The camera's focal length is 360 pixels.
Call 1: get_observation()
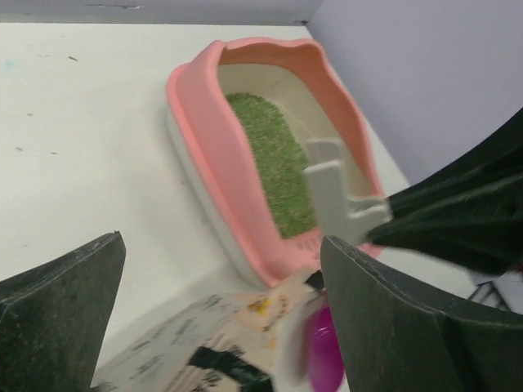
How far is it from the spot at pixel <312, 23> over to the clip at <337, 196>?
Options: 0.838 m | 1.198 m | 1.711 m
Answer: 0.838 m
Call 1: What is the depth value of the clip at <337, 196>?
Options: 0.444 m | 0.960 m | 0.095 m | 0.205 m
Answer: 0.205 m
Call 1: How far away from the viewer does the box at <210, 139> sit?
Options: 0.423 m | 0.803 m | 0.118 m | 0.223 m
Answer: 0.423 m
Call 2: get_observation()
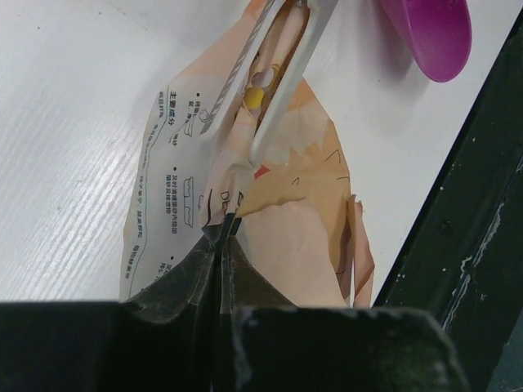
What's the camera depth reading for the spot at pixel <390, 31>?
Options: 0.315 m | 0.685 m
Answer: 0.315 m
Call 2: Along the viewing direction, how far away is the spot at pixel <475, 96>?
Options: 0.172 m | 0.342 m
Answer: 0.342 m
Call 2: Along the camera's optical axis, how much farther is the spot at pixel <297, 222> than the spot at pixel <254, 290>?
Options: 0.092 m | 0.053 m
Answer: 0.092 m
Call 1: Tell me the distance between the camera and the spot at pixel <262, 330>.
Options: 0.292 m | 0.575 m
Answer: 0.292 m
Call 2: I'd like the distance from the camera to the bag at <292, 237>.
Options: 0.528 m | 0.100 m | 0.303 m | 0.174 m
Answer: 0.174 m
